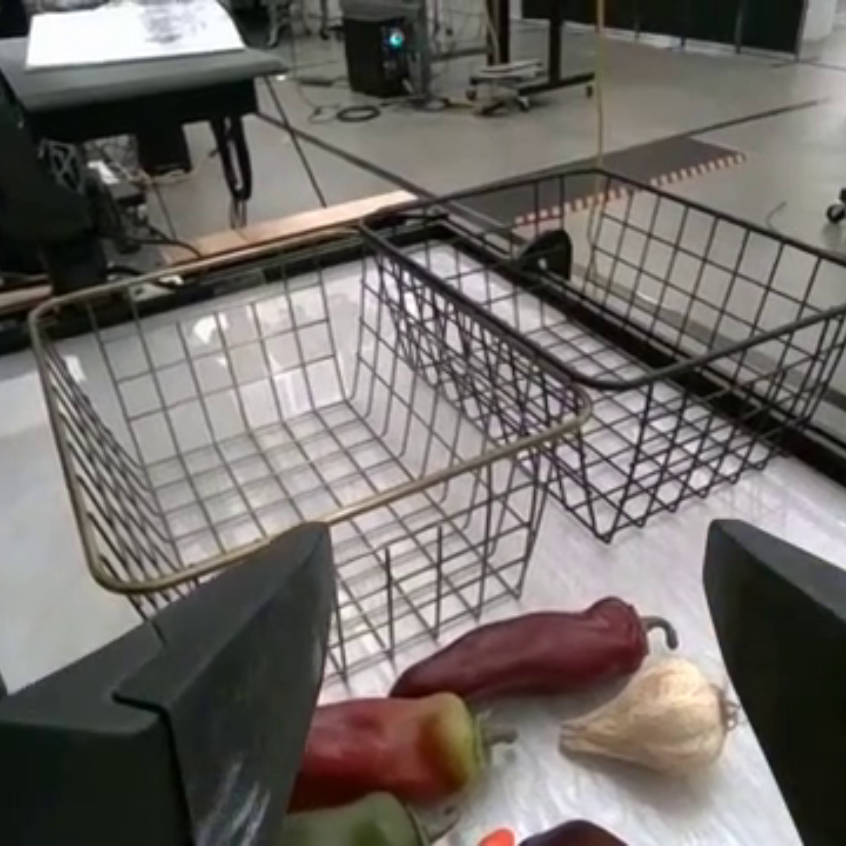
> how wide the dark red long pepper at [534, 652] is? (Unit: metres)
It measures about 0.037 m.
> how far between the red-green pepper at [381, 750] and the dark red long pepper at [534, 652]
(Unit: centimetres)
Best guess: 8.2 cm.
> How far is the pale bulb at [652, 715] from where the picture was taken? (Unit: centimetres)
That's 31.4 cm.
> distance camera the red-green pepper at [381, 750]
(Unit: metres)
Its depth is about 0.315 m.
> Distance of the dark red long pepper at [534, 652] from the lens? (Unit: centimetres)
Roughly 35.0 cm.
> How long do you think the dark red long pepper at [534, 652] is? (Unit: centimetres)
I make the dark red long pepper at [534, 652] about 12.0 cm.
